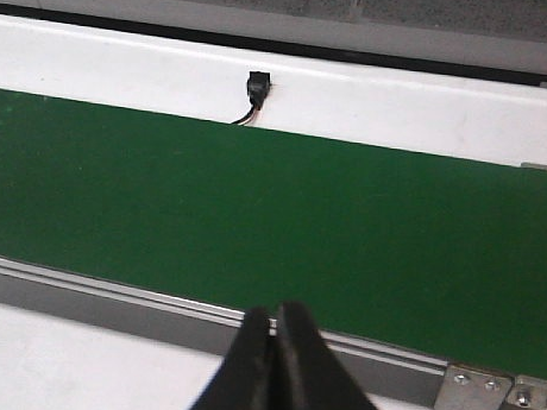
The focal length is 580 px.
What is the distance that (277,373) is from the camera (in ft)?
0.309

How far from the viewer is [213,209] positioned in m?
0.389

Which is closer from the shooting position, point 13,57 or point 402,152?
point 402,152

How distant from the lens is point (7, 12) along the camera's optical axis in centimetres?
67.8

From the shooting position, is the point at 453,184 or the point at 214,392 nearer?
the point at 214,392

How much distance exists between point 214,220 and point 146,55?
29.8 cm

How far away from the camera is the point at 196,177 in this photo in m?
0.408

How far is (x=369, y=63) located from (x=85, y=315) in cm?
36.8

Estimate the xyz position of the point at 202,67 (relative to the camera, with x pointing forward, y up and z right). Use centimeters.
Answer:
(59.2, 14.0, -7.2)

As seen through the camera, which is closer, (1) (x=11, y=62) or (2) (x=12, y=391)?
(2) (x=12, y=391)

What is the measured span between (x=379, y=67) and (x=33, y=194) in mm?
342

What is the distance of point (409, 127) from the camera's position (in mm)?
521

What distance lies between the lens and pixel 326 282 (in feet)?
1.148

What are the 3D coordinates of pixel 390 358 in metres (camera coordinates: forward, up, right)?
(0.330, -0.085, 0.065)

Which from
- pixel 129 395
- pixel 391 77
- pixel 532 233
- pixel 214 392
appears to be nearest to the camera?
pixel 214 392

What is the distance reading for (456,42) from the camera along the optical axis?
0.537 m

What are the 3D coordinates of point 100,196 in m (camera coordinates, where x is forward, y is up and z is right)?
(0.403, 0.006, -0.119)

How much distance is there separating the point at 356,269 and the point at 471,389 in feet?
0.295

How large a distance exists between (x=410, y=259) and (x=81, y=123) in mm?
268

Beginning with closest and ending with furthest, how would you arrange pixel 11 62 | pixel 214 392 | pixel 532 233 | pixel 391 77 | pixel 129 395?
pixel 214 392 < pixel 532 233 < pixel 129 395 < pixel 391 77 < pixel 11 62

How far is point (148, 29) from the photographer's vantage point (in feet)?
2.075

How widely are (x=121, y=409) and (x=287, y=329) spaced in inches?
12.40

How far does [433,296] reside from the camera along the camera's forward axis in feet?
1.116
